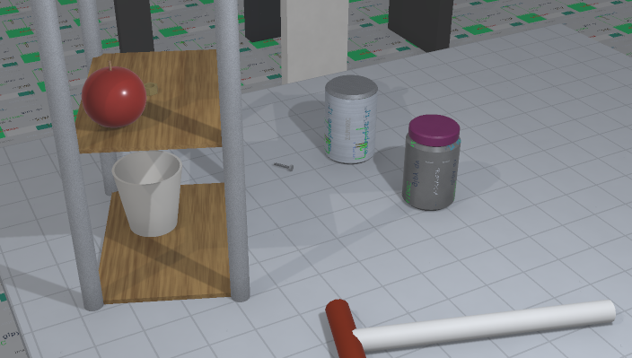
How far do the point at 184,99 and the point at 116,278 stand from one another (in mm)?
226

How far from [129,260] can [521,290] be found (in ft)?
1.519

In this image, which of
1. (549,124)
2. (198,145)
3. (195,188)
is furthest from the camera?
(549,124)

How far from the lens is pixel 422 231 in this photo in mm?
1103

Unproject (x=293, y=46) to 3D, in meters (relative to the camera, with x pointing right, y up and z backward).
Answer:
(-0.071, 0.410, -2.683)

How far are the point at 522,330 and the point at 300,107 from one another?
0.600 m

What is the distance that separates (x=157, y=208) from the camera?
1.052 meters

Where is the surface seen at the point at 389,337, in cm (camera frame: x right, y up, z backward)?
(7.6, -16.5, -90.2)

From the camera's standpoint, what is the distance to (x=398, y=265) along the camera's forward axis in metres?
1.043

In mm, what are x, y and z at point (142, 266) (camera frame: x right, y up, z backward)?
(-207, -104, -1028)

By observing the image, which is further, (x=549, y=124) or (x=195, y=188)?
(x=549, y=124)

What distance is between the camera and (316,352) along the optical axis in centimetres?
91.3

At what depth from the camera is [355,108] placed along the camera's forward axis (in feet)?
3.917

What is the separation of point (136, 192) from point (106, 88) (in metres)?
0.195

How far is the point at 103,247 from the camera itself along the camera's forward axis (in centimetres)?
106.0

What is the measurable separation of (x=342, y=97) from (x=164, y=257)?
335mm

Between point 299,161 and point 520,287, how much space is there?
387 millimetres

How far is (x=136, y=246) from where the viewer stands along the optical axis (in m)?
1.062

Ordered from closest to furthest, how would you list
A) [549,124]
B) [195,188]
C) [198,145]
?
[198,145] < [195,188] < [549,124]

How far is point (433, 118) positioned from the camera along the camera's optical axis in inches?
44.29

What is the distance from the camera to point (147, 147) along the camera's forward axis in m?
0.878
